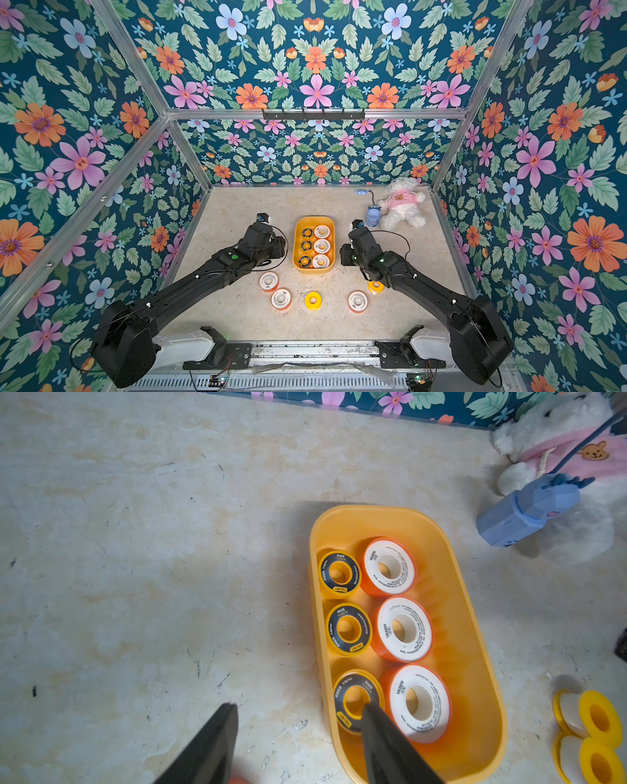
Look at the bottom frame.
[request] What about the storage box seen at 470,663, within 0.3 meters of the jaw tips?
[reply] Yes.
